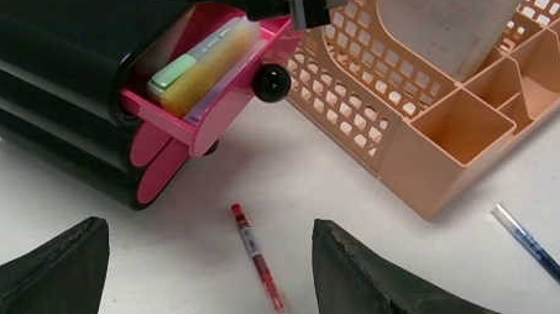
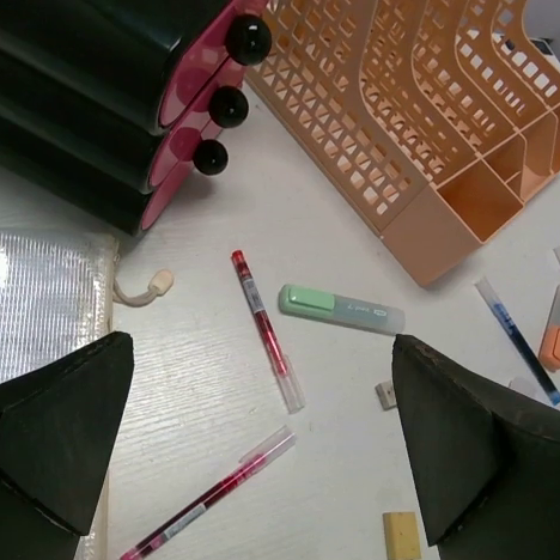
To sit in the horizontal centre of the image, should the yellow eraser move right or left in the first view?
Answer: Right.
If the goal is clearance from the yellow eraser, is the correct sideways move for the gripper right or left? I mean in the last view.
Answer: Left.
